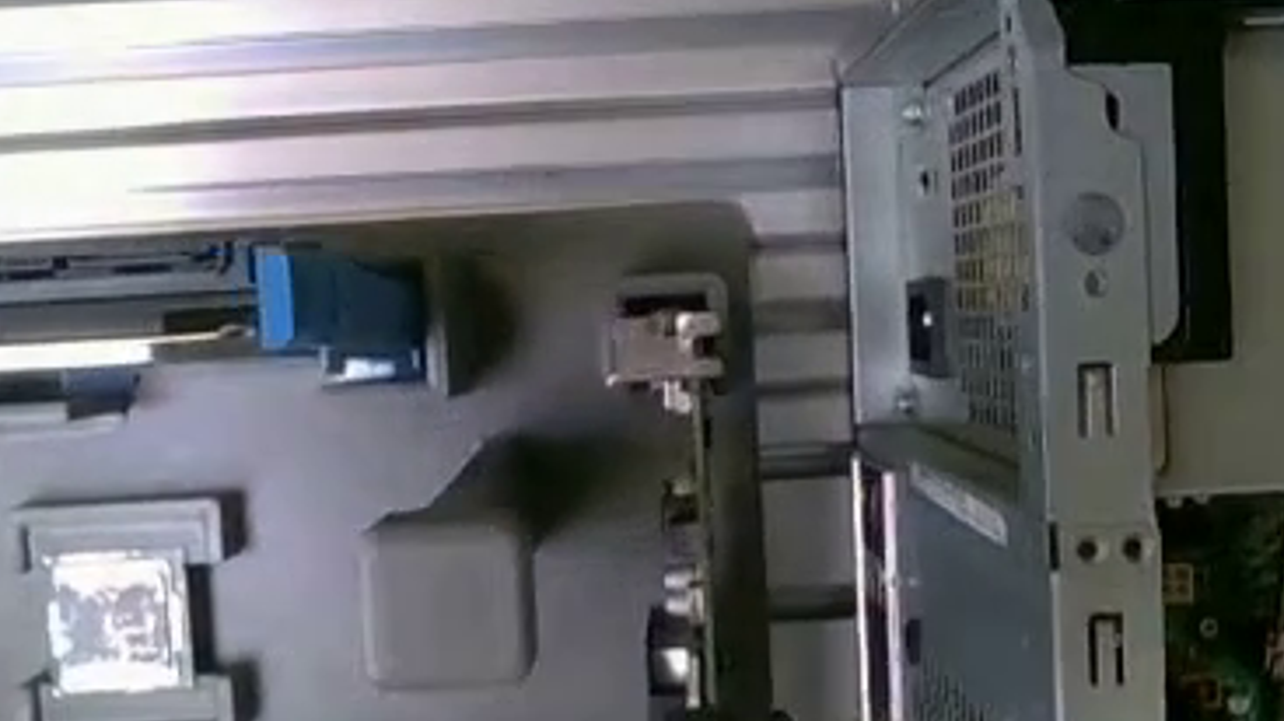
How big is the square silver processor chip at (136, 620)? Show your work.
Physical span ≈ 3.6 cm
Endpoints: (52, 627), (191, 616)
Apparent span = √((191 − 52)² + (627 − 616)²) = 139 px
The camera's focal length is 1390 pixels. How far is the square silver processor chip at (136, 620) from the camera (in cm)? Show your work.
Distance = focal length × physical span / apparent span = 1390 × 3.6 / 139 = 36.0 cm
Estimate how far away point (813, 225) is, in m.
0.379
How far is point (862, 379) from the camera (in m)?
0.371
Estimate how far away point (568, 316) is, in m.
0.372
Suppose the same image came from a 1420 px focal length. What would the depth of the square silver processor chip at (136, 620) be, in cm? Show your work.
Distance = focal length × physical span / apparent span = 1420 × 3.6 / 139 = 36.8 cm
